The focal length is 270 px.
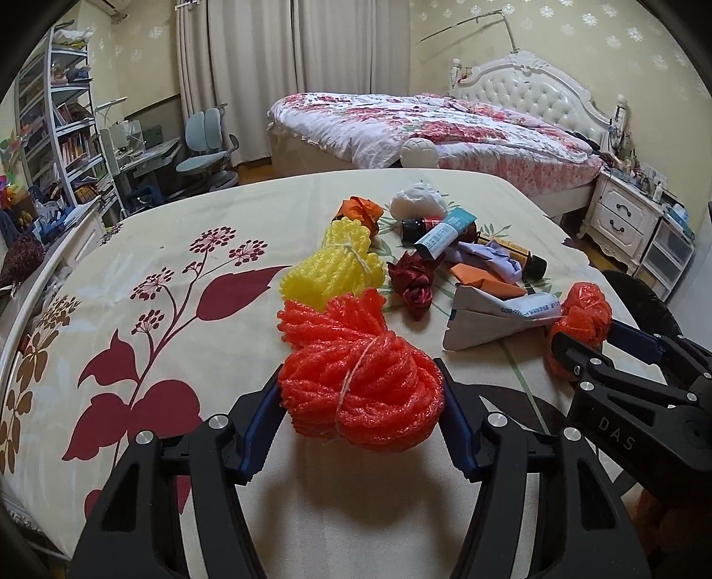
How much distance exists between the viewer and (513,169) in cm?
77.0

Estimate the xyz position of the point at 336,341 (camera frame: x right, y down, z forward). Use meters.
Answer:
(-0.008, 0.016, 0.104)

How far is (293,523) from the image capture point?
9.3 centimetres

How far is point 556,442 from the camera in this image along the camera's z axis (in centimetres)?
5.9

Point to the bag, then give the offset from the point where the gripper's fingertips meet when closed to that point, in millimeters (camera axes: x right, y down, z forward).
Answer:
(583, 307), offset (148, -29, 3)

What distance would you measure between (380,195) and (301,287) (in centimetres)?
22.7

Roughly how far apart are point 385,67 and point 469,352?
3.38 metres

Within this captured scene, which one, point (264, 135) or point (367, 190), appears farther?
point (264, 135)

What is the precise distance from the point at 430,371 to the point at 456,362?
0.07 m

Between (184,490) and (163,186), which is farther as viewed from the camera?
(163,186)

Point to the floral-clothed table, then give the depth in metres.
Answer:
[134,312], 0.193 metres

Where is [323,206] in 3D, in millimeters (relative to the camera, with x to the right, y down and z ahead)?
(-40, -108, 306)

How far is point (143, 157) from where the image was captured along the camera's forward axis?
132.9 cm

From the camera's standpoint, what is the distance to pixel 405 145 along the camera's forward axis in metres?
0.56

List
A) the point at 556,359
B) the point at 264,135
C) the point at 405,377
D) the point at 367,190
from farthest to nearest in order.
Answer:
the point at 264,135, the point at 367,190, the point at 556,359, the point at 405,377

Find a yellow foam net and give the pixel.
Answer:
(334,272)

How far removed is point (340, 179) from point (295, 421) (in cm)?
35.9

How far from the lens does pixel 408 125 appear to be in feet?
2.15

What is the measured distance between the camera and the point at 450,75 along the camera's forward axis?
2.15 metres

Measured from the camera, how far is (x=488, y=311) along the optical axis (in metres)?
0.15
